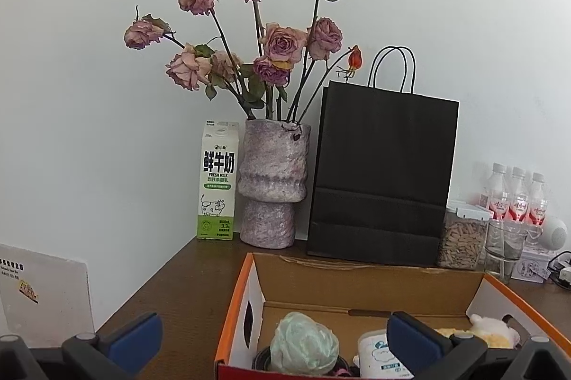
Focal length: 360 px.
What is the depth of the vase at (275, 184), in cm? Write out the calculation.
Actual span ≈ 12.7 cm
Opposite edges: (238, 182), (305, 186)
Span in the image = √((305 - 238)² + (186 - 182)²) = 67 px
Distance from the camera = focal length × actual span / span in the image = 360 × 12.7 / 67 = 68.2 cm
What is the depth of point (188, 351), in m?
0.340
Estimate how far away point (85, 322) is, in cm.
91.8
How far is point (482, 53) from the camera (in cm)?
62.9
